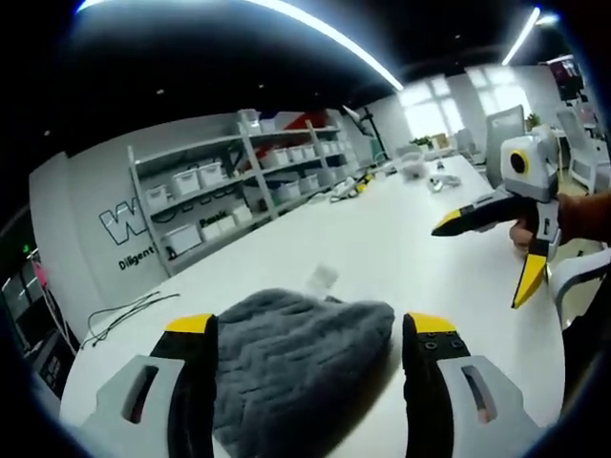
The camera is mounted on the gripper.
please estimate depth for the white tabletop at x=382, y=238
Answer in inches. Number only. 16.8
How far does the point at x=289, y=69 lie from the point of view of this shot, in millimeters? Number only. 2751
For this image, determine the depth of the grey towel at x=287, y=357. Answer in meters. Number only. 0.135
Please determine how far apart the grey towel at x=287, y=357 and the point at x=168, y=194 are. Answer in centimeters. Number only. 236.3
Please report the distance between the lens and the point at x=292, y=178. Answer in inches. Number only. 149.5
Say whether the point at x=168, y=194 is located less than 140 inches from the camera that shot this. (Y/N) Y
